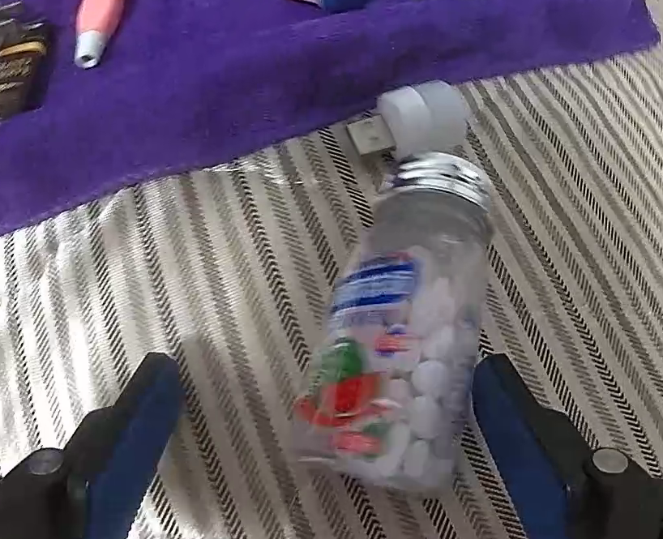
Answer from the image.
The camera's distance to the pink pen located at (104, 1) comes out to 16 cm.
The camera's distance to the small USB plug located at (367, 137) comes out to 15 cm.
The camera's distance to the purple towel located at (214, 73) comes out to 12 cm.
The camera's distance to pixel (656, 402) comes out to 13 cm.
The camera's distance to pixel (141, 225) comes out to 14 cm.
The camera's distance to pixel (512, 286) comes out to 14 cm.
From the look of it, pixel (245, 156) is 15 cm from the camera.
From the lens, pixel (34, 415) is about 12 cm away.
